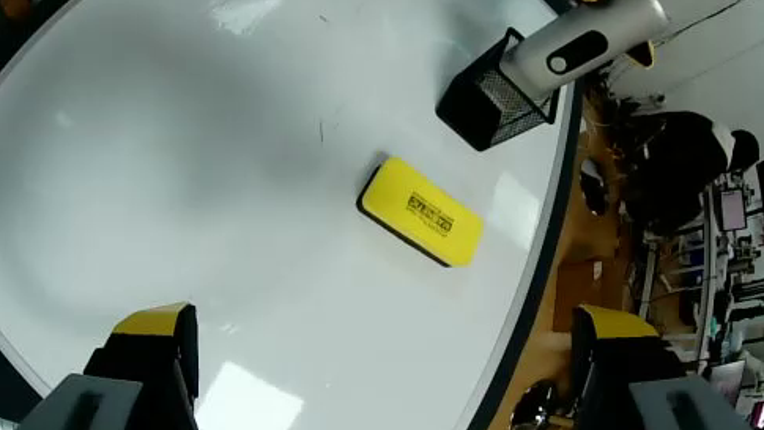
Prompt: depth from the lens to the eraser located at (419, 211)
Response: Relative to the camera, the eraser located at (419, 211) sits at a depth of 27.0 centimeters.

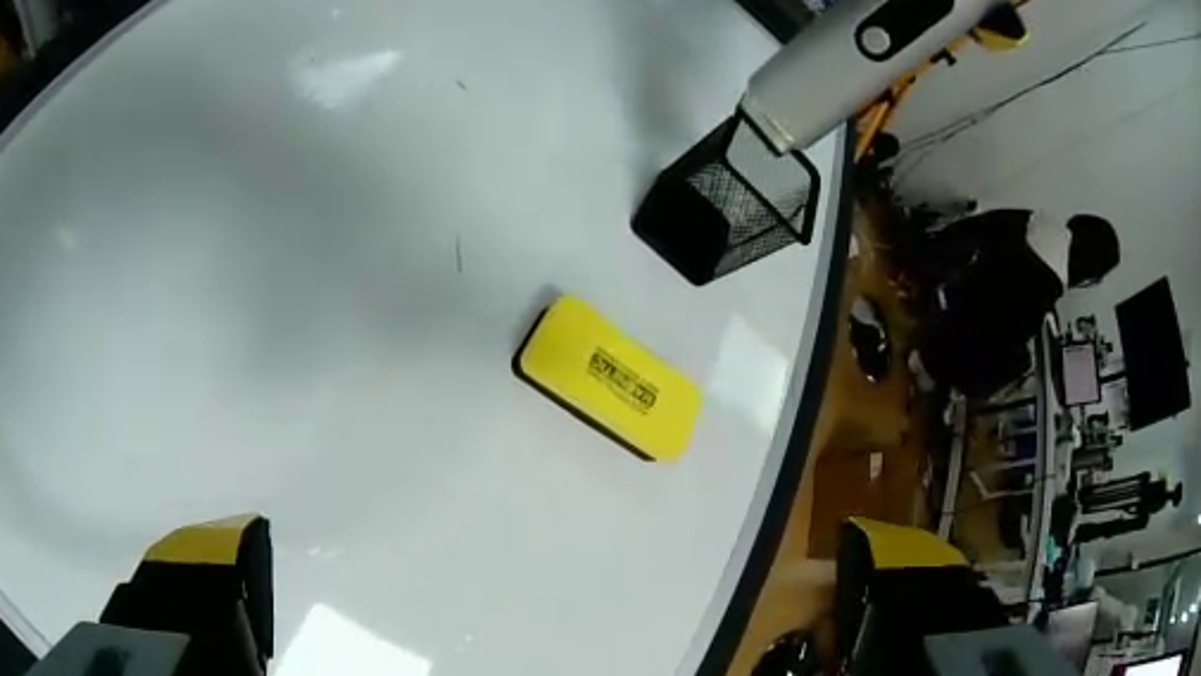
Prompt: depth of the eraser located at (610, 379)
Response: Relative to the camera, the eraser located at (610, 379) sits at a depth of 27.0 centimeters.

